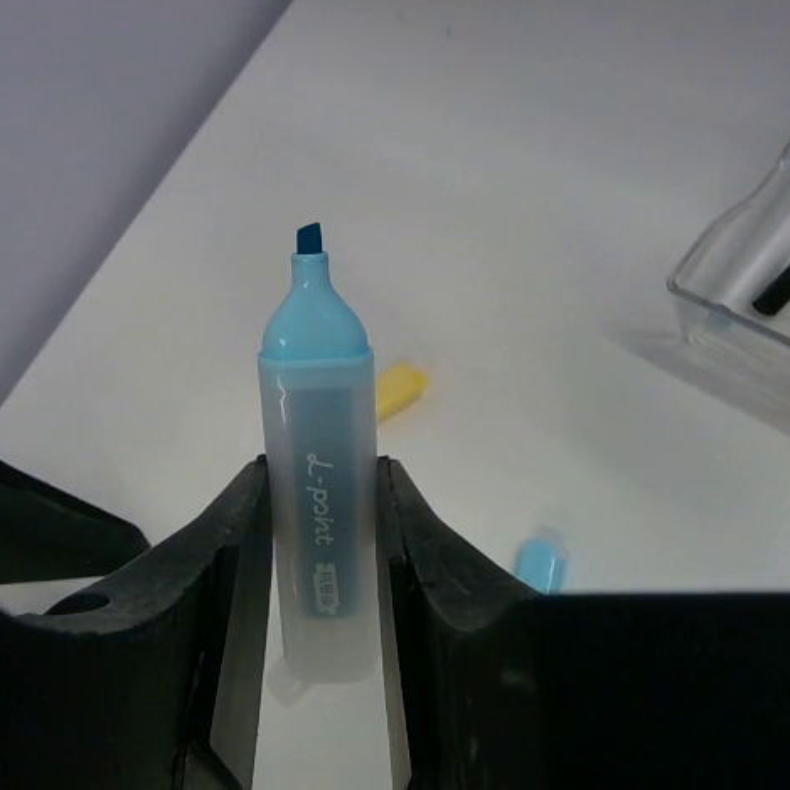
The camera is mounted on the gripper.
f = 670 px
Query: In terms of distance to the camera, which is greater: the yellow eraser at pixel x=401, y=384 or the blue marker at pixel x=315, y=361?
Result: the yellow eraser
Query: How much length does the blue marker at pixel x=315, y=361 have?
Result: About 10.2 cm, I think.
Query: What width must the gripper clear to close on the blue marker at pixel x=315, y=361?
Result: Approximately 2.3 cm.
